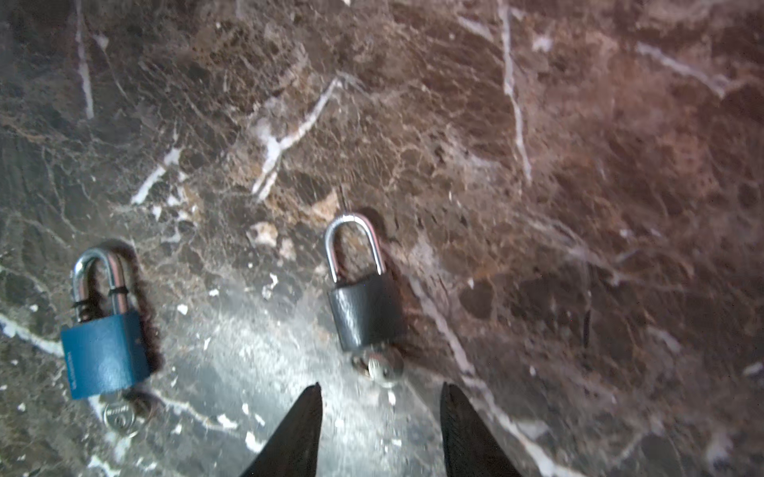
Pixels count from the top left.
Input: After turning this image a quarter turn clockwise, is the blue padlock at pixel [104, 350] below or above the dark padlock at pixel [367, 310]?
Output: Above
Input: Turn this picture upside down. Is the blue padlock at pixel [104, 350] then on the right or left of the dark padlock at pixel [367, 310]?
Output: Right
